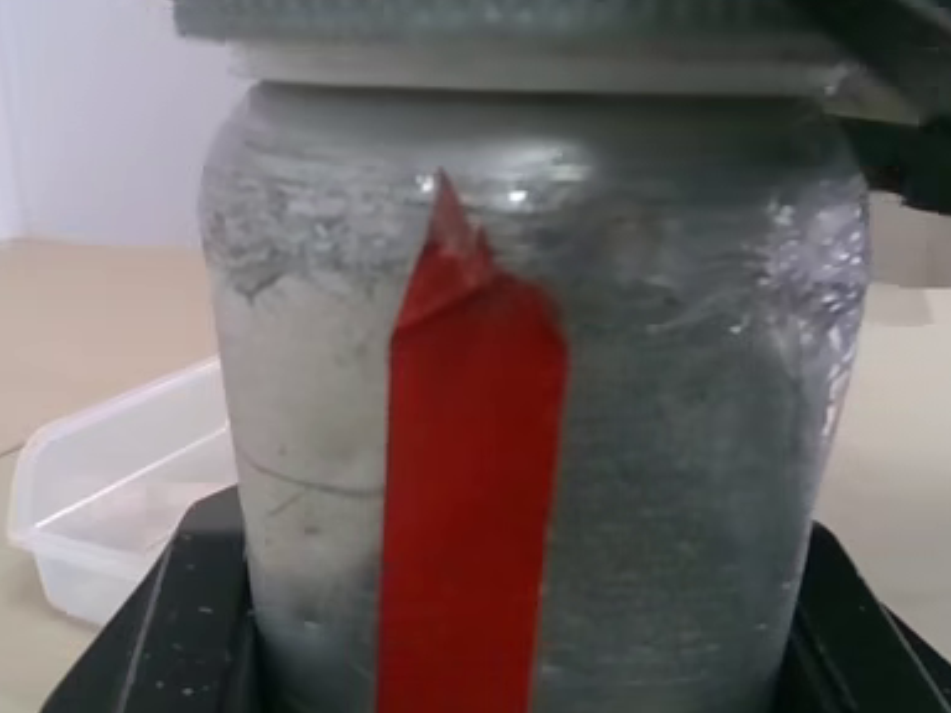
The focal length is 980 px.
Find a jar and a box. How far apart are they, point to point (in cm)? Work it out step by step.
Jar: at (518, 568), depth ≈ 5.7 cm
Box: at (127, 491), depth ≈ 27.9 cm
Difference across the image ≈ 8.1 cm
Depth difference = 27.9 − 5.7 = 22.2 cm
Distance = √(difference across the image² + depth difference²) = √(8.1² + 22.2²) = 23.6 cm
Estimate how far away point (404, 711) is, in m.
0.061
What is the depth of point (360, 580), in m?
0.061
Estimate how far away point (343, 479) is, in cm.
5.9
